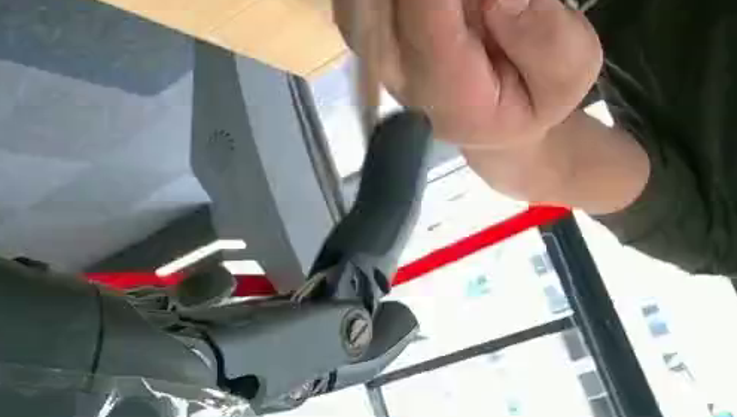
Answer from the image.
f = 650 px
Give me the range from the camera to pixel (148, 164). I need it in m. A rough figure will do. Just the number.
2.5

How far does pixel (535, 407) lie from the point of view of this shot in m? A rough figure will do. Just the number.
3.2

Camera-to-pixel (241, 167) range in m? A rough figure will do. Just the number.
1.3

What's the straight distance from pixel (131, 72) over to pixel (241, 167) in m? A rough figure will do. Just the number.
0.7

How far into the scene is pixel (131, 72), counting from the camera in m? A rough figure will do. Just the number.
1.8

